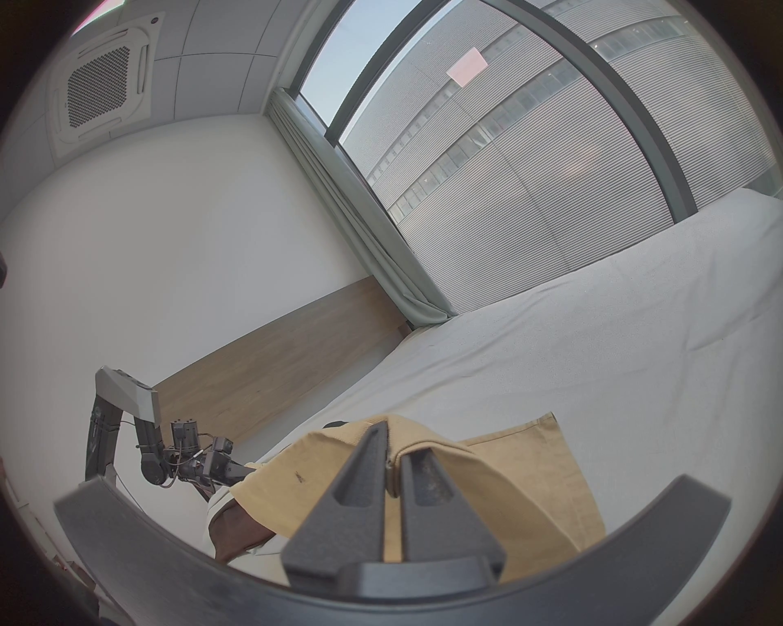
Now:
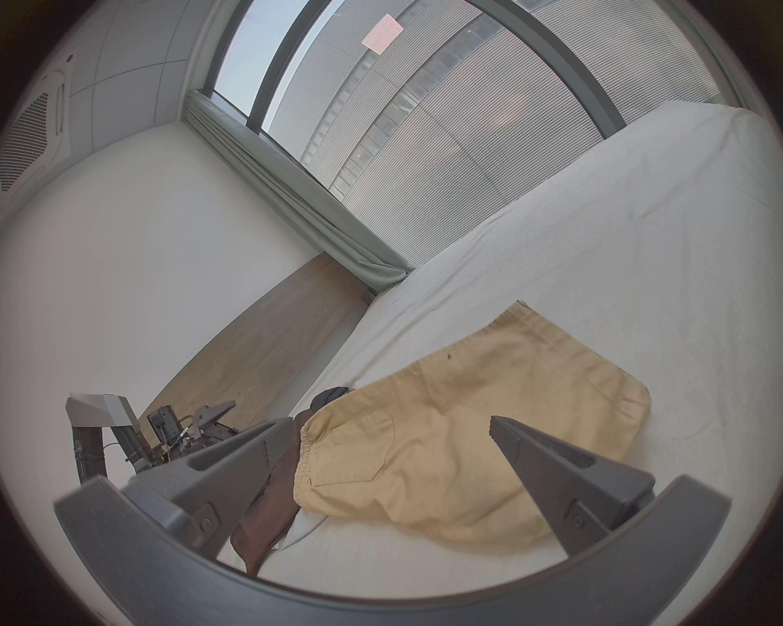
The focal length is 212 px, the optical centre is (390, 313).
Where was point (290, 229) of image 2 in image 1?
[345, 245]
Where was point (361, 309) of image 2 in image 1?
[395, 340]
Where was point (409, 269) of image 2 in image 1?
[451, 314]
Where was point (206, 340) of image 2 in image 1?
[241, 333]
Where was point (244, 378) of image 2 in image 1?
[267, 379]
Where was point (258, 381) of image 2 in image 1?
[280, 385]
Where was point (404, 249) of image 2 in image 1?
[451, 290]
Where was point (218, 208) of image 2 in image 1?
[282, 209]
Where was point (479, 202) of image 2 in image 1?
[536, 261]
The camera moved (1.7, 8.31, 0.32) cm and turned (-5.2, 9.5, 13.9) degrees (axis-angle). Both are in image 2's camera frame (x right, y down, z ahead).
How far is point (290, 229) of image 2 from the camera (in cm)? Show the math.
Match in image 1: (345, 245)
Lens distortion: too large to triangulate
Estimated depth ≈ 128.2 cm
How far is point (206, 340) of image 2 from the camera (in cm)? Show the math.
Match in image 1: (241, 333)
Lens distortion: too large to triangulate
Estimated depth ≈ 77.8 cm
